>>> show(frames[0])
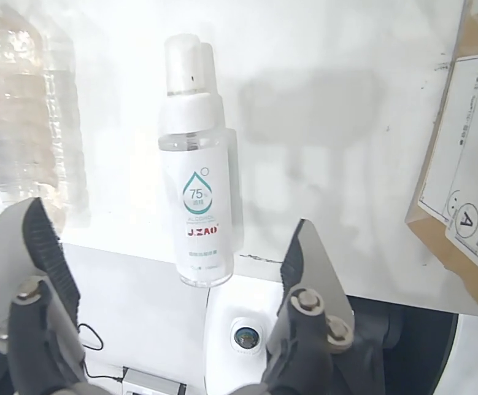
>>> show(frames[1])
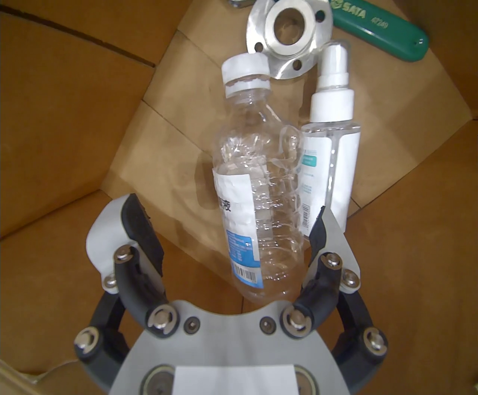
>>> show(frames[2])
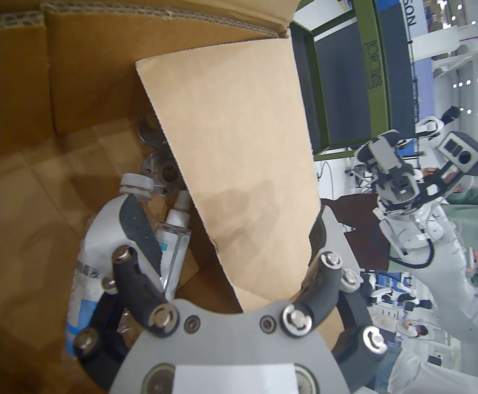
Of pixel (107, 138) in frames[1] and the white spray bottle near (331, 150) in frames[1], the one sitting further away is pixel (107, 138) in frames[1].
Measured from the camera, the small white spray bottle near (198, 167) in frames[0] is 14.9 centimeters away.
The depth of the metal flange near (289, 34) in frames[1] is 11.2 centimeters.
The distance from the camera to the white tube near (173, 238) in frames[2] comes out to 20.3 centimeters.
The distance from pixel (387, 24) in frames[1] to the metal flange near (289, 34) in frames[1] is 6.6 centimeters.
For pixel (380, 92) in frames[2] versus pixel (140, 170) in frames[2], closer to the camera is pixel (140, 170) in frames[2].
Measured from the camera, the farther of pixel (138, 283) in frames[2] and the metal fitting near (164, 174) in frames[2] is the metal fitting near (164, 174) in frames[2].
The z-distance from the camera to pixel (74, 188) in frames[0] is 20.3 centimeters.
